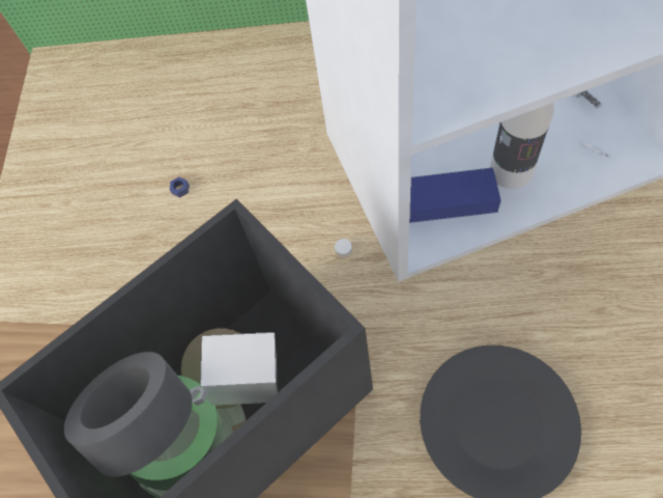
Of the plate near x=500, y=423 and the cap near x=343, y=248, the lower depth value goes to the plate.
Of pixel x=56, y=77 and the block near x=454, y=195, the lower depth value goes to the block near x=454, y=195.
Of pixel x=0, y=430 and pixel x=89, y=363, the lower depth value goes to pixel x=89, y=363.
Of pixel x=484, y=426 and pixel x=601, y=182, the lower depth value goes to pixel x=484, y=426.
Relative to the camera, pixel x=491, y=186 sits at a depth of 85.5 centimeters.
The camera's distance to pixel x=262, y=217 comes out to 92.2 centimeters.
